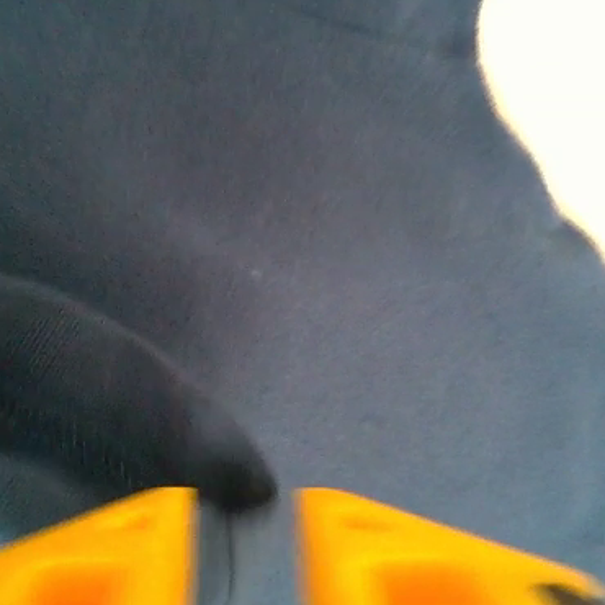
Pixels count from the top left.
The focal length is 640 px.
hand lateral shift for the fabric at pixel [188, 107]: Left 10 mm.
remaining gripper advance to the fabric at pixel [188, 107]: 51 mm.
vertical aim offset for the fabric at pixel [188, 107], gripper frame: Up 49 mm.
